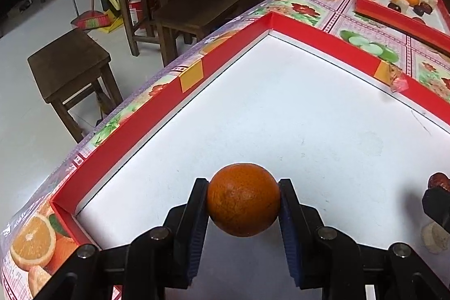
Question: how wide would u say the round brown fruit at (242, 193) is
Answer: 3.1 centimetres

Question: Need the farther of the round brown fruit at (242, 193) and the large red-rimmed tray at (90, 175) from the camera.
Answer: the large red-rimmed tray

